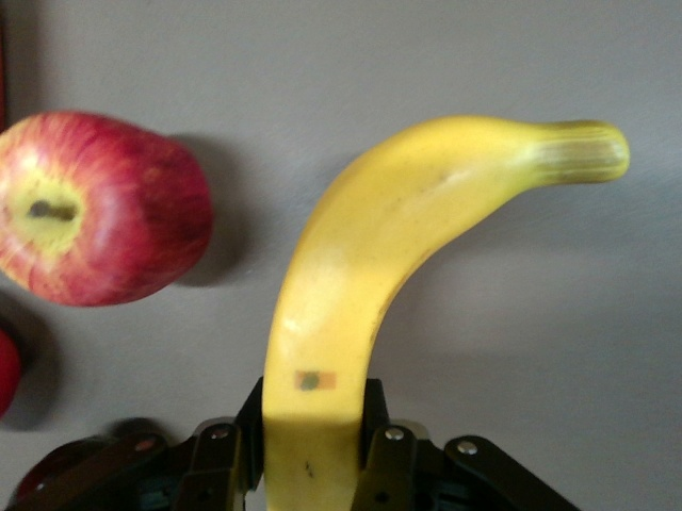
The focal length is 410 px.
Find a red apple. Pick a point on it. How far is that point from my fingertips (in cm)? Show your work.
Where the fingertips would meet: pixel (318, 416), depth ≈ 16.4 cm
Red apple: pixel (97, 208), depth ≈ 12.4 cm
Forward = object depth - fingertip depth = 12.4 - 16.4 = -4.0 cm
Right of the fingertips ≈ -6.5 cm
Down from the fingertips ≈ -7.8 cm
Total distance = √(forward² + right² + down²) = √((-4.0)² + (-6.5)² + (-7.8)²) = 10.9 cm
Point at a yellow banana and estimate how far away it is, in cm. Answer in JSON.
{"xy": [393, 245], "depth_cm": 11.4}
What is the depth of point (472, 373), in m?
0.178
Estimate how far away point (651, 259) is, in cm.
16.1
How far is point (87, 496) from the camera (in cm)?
9.1
